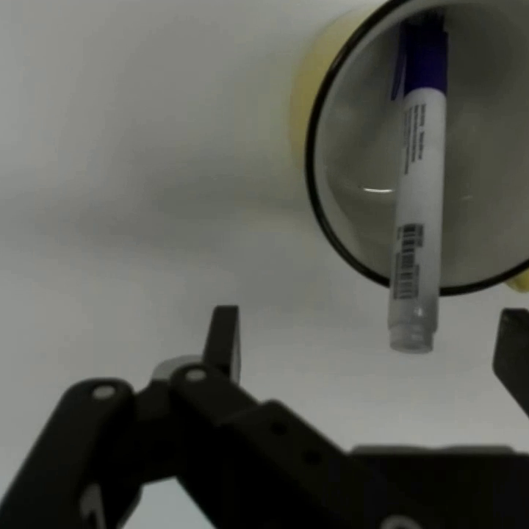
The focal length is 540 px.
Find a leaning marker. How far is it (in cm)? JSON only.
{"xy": [421, 184], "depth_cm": 17.6}
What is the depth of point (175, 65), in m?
0.23
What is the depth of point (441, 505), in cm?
8.4
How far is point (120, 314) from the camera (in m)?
0.27
